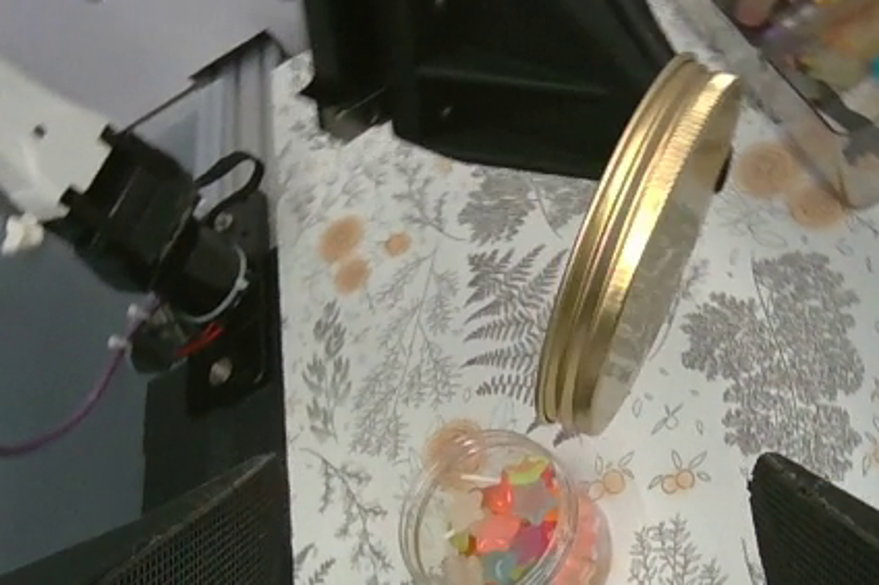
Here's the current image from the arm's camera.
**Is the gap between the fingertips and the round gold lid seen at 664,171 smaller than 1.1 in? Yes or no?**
No

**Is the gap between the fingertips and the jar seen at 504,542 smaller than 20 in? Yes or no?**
Yes

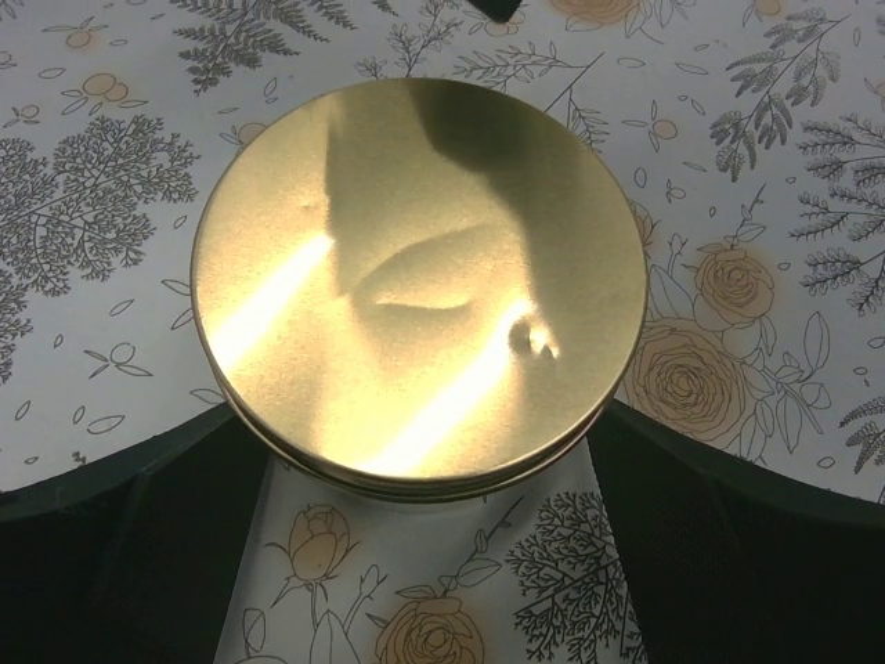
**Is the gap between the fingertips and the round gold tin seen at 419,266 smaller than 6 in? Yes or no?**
Yes

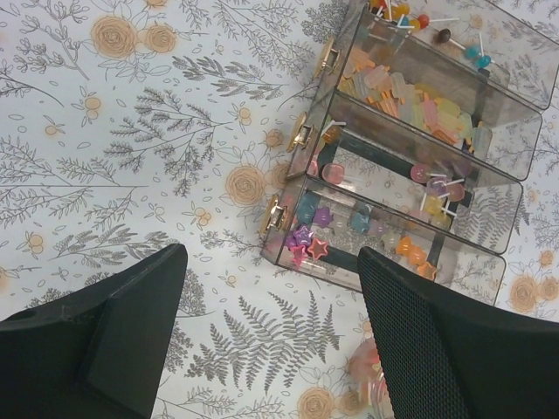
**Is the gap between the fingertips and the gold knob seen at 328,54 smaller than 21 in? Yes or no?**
Yes

